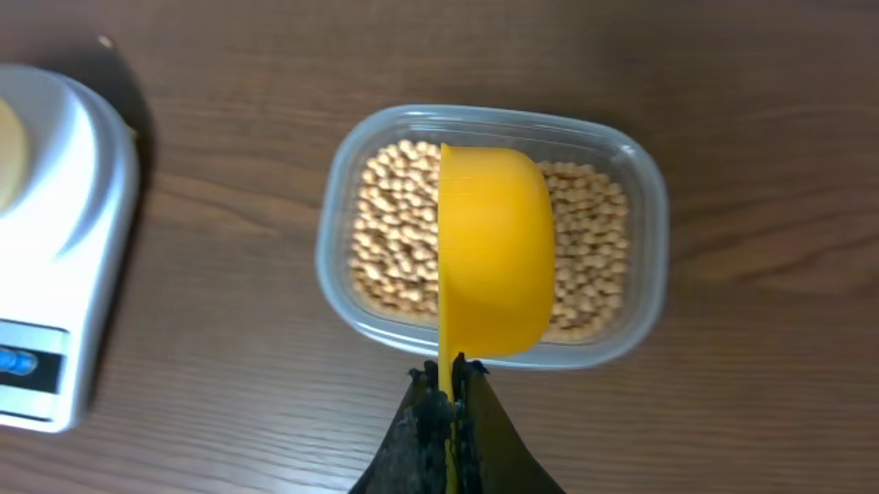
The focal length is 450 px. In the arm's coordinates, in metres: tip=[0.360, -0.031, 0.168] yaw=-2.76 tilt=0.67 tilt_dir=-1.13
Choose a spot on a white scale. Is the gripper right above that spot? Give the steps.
White scale: pixel (65, 221)
Where the gripper would land: (450, 371)
Gap right in the image ≈ -0.229 m
Gap up in the image ≈ 0.084 m
Image right, in the arm's axes = (cos(yaw), sin(yaw)) = (cos(-2.76), sin(-2.76)) = (-0.928, -0.372)
Image up, in the arm's axes = (-sin(yaw), cos(yaw)) = (0.372, -0.928)
Move = gap right * image right + gap up * image up = -0.229 * (-0.928, -0.372) + 0.084 * (0.372, -0.928) = (0.244, 0.007) m
Goal = tip + move = (0.360, -0.031) + (0.244, 0.007) = (0.604, -0.024) m
Distance to move = sqrt(0.244^2 + 0.007^2) = 0.244 m
Lined up (within 0.02 m)? 0.244 >= 0.02, so no
